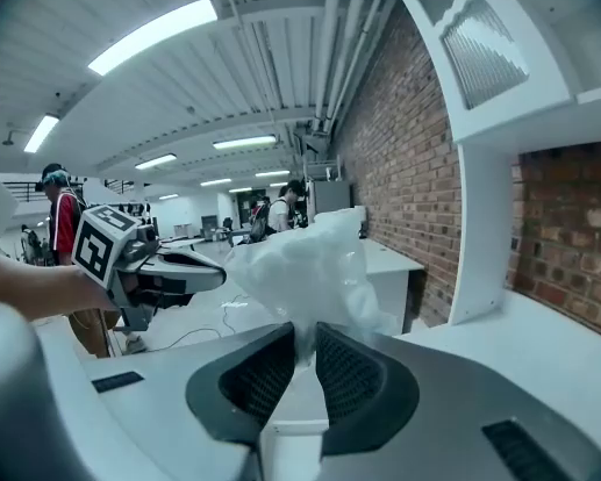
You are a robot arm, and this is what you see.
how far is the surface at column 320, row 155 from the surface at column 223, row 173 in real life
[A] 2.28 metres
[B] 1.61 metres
A
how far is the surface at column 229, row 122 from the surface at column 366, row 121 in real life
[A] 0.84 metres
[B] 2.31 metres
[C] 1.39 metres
B
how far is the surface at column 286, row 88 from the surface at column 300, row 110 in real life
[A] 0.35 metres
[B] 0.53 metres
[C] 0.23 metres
B
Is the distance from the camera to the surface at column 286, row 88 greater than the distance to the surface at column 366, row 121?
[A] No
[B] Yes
B
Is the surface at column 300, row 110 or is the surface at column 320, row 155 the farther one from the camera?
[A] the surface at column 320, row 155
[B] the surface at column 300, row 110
A
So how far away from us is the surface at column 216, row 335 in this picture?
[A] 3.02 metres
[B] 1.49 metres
B
